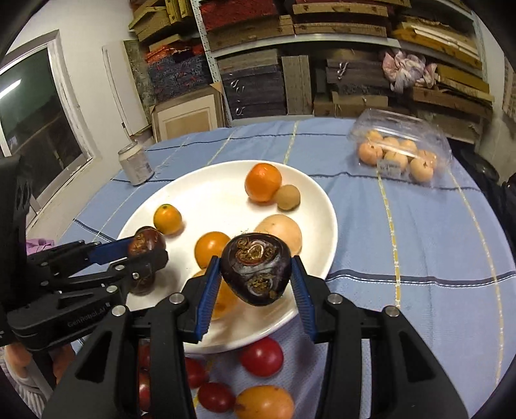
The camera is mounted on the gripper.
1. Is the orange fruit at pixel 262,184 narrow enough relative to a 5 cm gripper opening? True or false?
true
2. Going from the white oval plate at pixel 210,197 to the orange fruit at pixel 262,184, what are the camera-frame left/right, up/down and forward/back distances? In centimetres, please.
right by 7.3 cm, up by 1.0 cm, back by 5.6 cm
